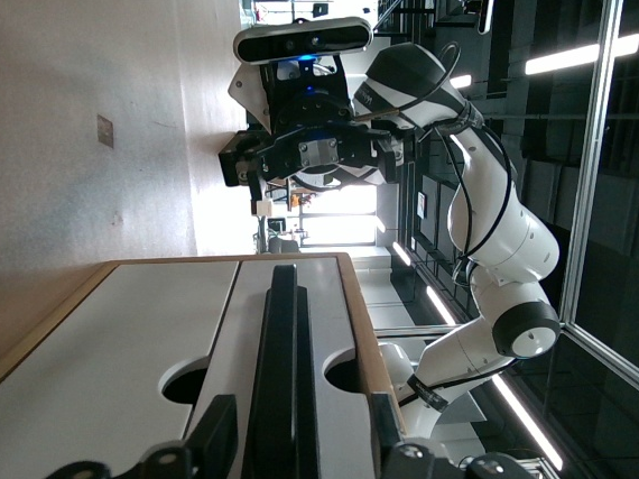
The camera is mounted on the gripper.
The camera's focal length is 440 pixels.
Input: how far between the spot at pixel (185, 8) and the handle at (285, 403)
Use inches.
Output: Roughly 27 inches.
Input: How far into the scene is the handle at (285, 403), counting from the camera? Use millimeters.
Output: 171 millimeters, roughly.
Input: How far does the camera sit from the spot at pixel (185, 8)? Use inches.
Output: Its depth is about 27 inches.
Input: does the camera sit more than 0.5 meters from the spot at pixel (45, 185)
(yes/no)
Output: No.
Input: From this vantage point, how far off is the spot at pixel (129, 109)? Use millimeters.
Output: I'd estimate 436 millimeters.
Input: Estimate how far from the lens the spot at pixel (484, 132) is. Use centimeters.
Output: The camera is 55 centimeters from the spot at pixel (484, 132).
